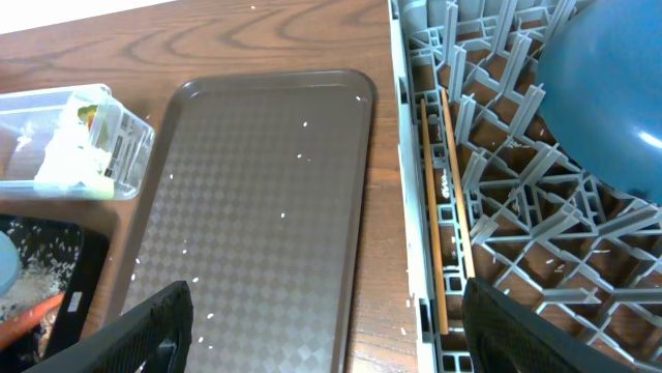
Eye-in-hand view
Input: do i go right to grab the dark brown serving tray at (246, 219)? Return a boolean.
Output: false
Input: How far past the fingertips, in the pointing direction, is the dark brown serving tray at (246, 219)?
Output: 0.278 meters
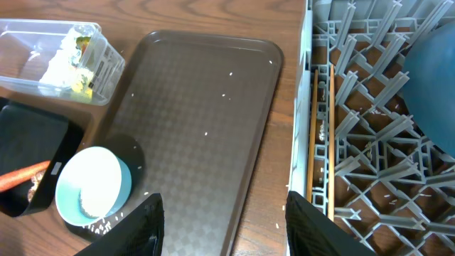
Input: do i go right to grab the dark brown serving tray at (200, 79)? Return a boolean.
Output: false
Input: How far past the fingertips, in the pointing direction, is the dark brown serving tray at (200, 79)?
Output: 0.356 meters
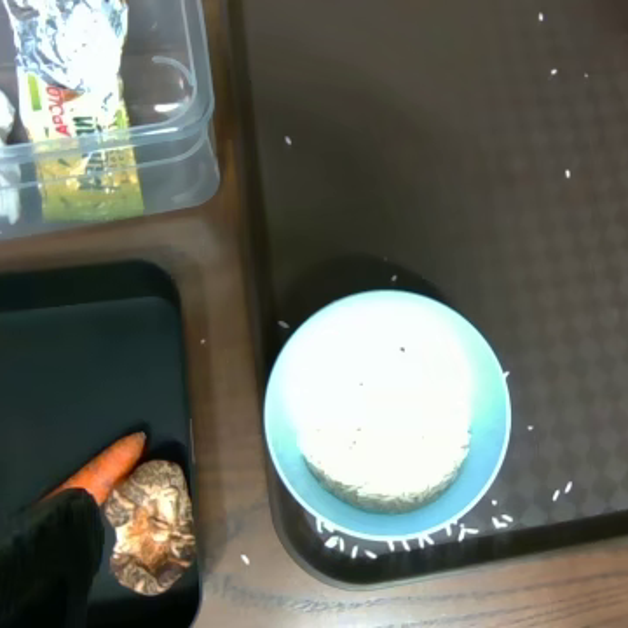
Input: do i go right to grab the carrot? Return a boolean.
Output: false
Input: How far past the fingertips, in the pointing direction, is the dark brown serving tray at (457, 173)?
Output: 0.288 meters
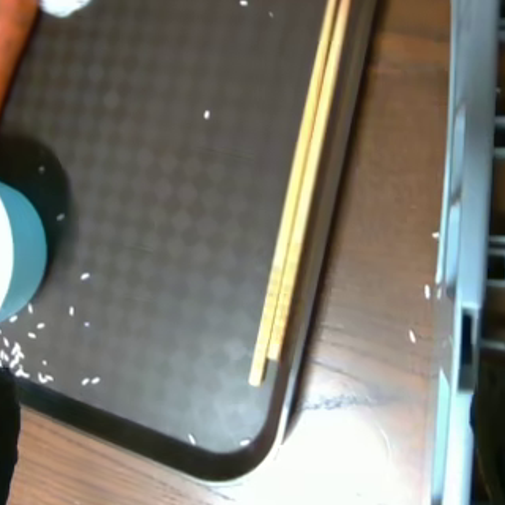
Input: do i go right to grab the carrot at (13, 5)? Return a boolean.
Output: false
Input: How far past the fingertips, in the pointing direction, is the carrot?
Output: 0.313 meters
